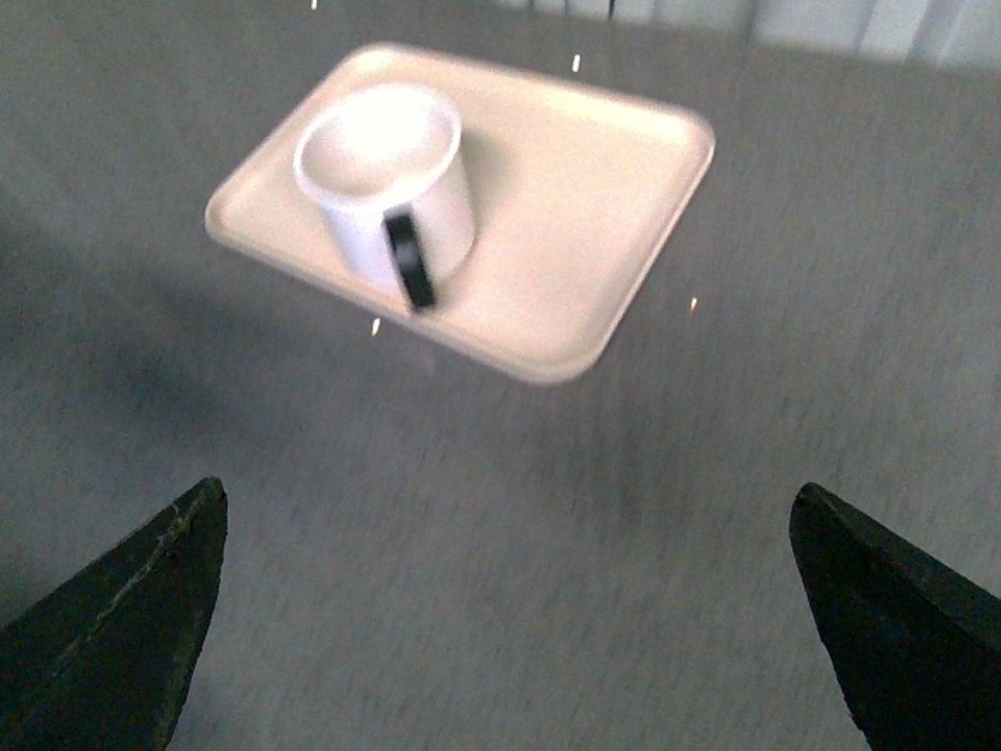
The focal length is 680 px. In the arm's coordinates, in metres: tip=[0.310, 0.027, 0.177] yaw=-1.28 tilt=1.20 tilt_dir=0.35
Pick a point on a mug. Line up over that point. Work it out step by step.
Mug: at (379, 161)
Going straight down, the gripper lands at: (547, 747)
Error right in the picture ≈ -0.082 m
Error up in the picture ≈ 0.309 m
Picture right, in the arm's axes = (cos(yaw), sin(yaw)) = (cos(-1.28), sin(-1.28)) = (0.287, -0.958)
Picture up, in the arm's axes = (-sin(yaw), cos(yaw)) = (0.958, 0.287)
Move = error right × picture right + error up × picture up = -0.082 × (0.287, -0.958) + 0.309 × (0.958, 0.287) = (0.272, 0.167) m
Goal = tip + move = (0.310, 0.027) + (0.272, 0.167) = (0.582, 0.194) m
Distance to move = √(0.272² + 0.167²) = 0.319 m
Already lined up (within 0.02 m)? 0.319 ≥ 0.02, so no
